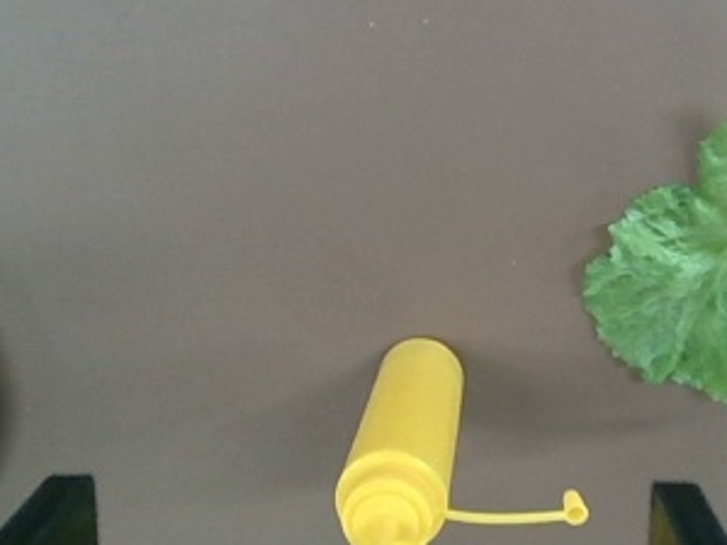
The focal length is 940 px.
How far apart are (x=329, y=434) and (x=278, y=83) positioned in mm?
203

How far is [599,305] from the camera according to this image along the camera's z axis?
0.511 metres

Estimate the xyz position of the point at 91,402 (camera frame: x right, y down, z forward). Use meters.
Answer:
(-0.157, 0.074, 0.573)

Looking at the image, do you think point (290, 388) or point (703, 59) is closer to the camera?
point (703, 59)

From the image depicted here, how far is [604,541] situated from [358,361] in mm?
178

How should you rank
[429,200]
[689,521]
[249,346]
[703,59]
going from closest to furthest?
[689,521] → [703,59] → [429,200] → [249,346]

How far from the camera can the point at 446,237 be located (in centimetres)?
51.4

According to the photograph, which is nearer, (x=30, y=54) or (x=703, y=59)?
(x=703, y=59)

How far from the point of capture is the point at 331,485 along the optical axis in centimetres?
56.8

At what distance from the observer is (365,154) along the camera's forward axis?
506 mm

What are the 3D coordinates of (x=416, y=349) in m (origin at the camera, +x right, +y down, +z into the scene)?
(0.030, 0.041, 0.519)

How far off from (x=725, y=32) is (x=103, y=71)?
0.331 meters

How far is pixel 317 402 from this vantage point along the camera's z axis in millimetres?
553

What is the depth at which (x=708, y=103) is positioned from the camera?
47.3 cm

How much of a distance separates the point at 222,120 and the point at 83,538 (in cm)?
37.9

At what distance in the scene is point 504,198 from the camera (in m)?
0.503

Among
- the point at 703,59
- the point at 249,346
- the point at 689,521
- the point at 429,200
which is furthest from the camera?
the point at 249,346

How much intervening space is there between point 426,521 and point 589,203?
0.194 m

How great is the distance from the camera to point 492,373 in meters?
0.534

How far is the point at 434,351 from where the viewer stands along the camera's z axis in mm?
518

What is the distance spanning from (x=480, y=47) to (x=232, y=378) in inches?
9.24

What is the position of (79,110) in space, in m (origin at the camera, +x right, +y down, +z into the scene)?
(-0.155, -0.089, 0.521)
